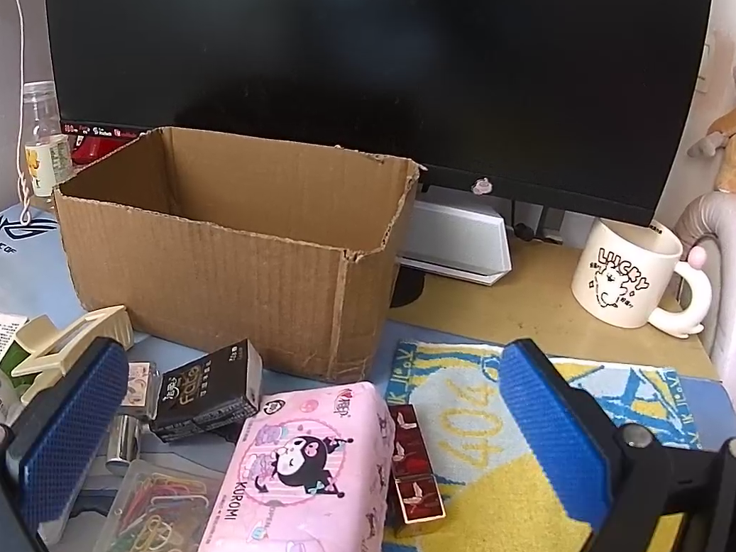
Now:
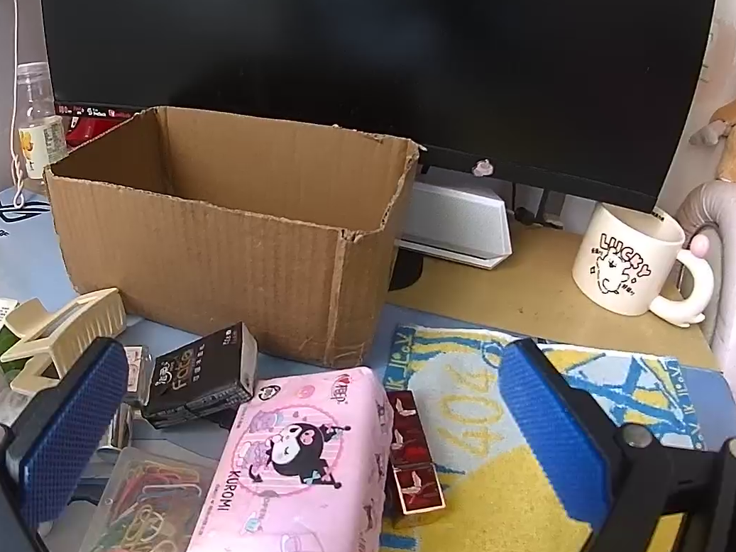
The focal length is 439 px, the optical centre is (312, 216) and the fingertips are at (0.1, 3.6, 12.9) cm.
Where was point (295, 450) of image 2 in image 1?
[299, 461]
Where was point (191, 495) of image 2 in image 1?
[198, 506]
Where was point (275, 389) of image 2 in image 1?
[280, 403]
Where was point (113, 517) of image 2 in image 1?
[123, 527]
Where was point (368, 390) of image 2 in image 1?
[370, 404]
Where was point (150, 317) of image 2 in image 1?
[157, 334]
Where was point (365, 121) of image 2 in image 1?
[366, 137]
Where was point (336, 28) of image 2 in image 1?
[338, 48]
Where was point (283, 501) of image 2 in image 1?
[288, 510]
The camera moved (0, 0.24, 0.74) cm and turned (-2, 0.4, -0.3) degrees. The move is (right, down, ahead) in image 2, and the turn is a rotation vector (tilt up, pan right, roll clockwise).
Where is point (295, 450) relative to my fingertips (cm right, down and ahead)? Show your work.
In image 1: (299, 461)
Lens distortion: too large to triangulate
Depth ≈ 16.1 cm
Right of the camera ≈ -0.7 cm
Down from the camera ≈ 9.5 cm
Offset = (right, down, depth) - fingertips = (-0.7, 9.5, 16.1) - (0.1, 3.6, 12.9) = (-0.8, 5.9, 3.2) cm
Between the fingers? no
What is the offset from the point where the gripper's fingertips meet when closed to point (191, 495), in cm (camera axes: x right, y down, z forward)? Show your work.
In image 1: (198, 506)
Lens distortion: too large to triangulate
Depth ≈ 16.2 cm
Right of the camera ≈ -5.4 cm
Down from the camera ≈ 12.5 cm
Offset = (right, down, depth) - fingertips = (-5.4, 12.5, 16.2) - (0.1, 3.6, 12.9) = (-5.5, 8.9, 3.3) cm
Between the fingers? no
